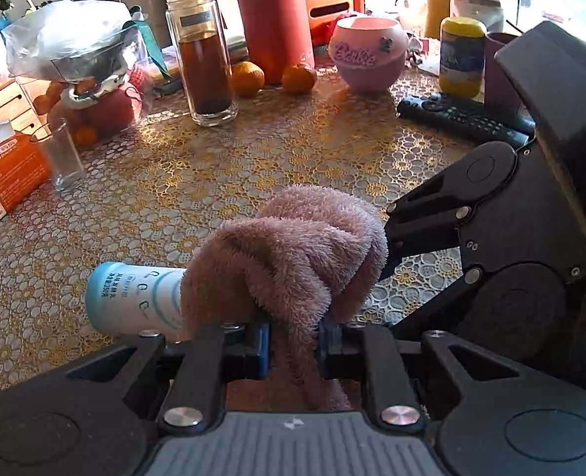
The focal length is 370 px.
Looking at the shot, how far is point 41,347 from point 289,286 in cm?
25.1

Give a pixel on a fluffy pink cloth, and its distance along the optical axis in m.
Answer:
[291, 252], 0.126 m

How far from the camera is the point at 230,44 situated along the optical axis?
59.1 centimetres

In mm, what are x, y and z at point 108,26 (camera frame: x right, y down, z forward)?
(-259, -290, 408)

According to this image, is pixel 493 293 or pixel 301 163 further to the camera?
pixel 301 163

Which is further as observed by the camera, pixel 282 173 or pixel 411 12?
pixel 411 12

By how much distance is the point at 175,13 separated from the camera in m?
0.352

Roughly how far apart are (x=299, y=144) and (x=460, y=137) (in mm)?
187

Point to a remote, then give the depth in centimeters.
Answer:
[459, 118], 38.2 centimeters

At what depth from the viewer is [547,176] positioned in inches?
5.28

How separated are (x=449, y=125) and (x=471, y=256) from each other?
293 mm

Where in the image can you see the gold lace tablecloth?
[321,156]

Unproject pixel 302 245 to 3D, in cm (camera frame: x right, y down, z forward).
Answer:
(0.3, 0.3, 12.9)

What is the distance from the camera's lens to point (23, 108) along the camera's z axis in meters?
1.201

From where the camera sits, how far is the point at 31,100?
427 millimetres

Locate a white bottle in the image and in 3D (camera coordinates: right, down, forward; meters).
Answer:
(132, 302), at (-0.100, 0.041, 0.214)

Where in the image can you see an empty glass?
(62,158)

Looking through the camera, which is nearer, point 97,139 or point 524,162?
point 524,162

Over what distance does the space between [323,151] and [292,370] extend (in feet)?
1.003

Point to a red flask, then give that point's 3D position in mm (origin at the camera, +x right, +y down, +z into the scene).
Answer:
(271,2), at (-30, -327, 442)

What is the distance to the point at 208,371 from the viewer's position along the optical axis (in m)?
0.077

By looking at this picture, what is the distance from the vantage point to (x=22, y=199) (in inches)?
15.71

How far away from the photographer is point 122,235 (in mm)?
330
